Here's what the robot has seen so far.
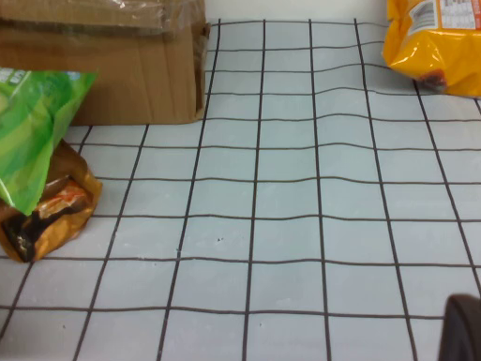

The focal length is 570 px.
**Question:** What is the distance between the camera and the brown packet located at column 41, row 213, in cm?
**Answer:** 37.3 cm

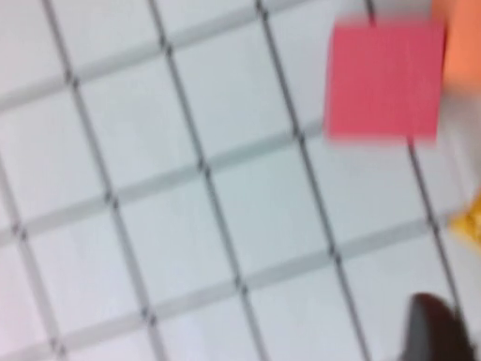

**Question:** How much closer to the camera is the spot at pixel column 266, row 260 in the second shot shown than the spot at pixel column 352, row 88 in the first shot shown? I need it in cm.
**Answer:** 31.0 cm

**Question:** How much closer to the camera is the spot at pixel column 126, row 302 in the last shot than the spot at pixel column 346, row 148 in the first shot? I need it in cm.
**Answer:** 23.5 cm

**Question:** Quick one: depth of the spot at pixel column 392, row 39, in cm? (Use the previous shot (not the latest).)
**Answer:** 52.9 cm

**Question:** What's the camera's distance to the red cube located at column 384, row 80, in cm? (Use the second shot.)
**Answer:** 18.6 cm

